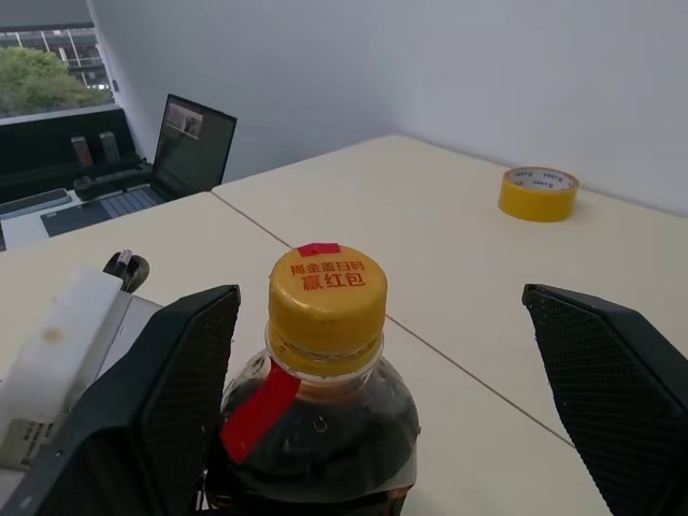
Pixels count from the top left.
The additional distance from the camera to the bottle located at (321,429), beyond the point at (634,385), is 2.7 centimeters.
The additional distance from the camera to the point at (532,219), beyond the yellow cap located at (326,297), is 41.2 centimeters.
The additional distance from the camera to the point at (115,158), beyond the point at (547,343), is 127.3 centimeters.
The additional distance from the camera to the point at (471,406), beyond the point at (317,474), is 18.4 centimeters.
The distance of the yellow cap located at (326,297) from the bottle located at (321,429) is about 3.3 centimeters.
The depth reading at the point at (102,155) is 135.1 centimeters.
